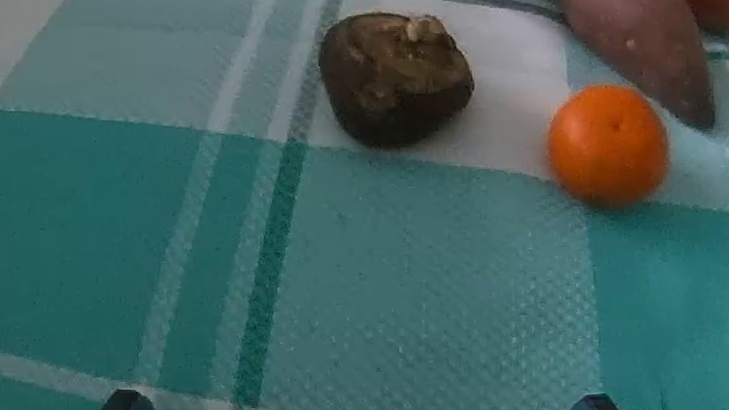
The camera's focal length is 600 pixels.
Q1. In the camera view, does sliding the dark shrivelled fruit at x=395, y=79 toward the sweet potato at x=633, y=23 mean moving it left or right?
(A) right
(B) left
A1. (A) right

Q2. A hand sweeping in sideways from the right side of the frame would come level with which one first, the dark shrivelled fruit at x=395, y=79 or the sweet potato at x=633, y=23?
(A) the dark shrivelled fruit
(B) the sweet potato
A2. (B) the sweet potato

